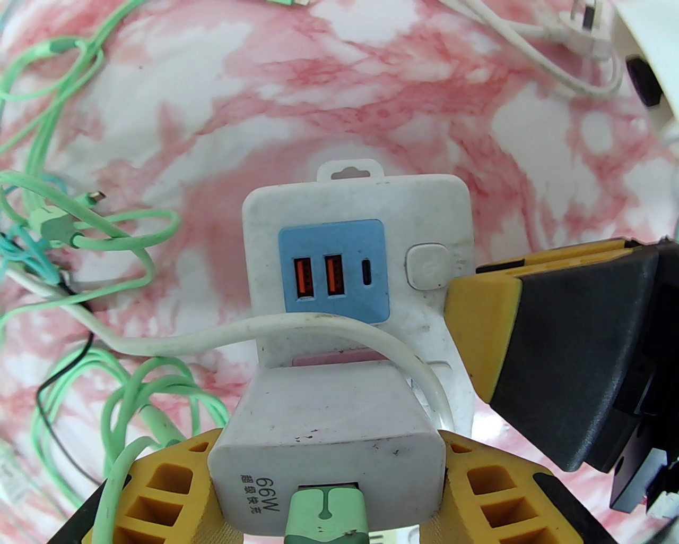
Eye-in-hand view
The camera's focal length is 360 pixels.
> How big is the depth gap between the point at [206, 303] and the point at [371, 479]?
I'd say 0.082 m.
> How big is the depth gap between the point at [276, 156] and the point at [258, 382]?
I'd say 0.041 m.
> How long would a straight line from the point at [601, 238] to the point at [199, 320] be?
0.204 m
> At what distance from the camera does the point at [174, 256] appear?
0.143 m or so.
